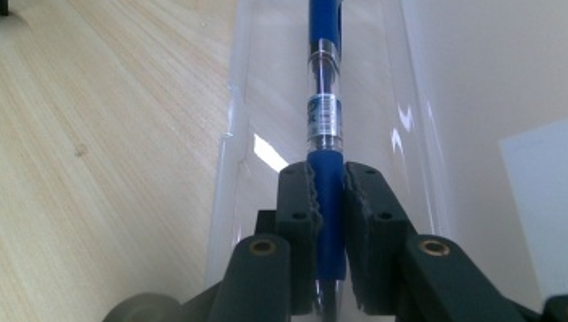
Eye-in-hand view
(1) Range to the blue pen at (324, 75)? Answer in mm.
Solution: 102 mm
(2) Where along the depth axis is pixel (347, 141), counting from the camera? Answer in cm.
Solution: 14.5 cm
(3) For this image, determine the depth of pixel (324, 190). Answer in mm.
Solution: 90 mm
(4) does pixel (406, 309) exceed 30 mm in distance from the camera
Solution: yes
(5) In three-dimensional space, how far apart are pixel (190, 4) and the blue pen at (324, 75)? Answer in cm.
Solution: 12.6 cm
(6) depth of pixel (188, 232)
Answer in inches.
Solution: 5.3 in
